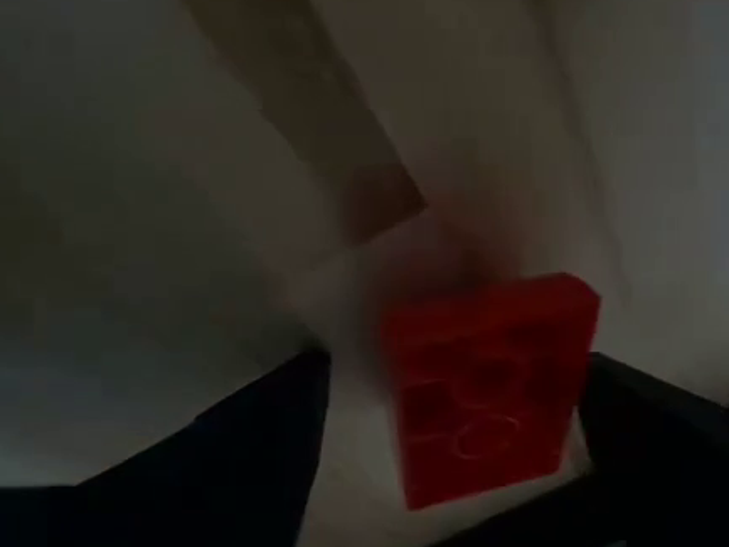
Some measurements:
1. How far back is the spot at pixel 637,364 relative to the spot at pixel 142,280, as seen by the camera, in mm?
About 37 mm further away.
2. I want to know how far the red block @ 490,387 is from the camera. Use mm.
Looks like 88 mm.
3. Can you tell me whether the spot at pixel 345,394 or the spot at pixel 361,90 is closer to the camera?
the spot at pixel 361,90
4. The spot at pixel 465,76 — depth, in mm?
72 mm or so.
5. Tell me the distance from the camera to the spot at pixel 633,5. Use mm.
Estimated at 69 mm.
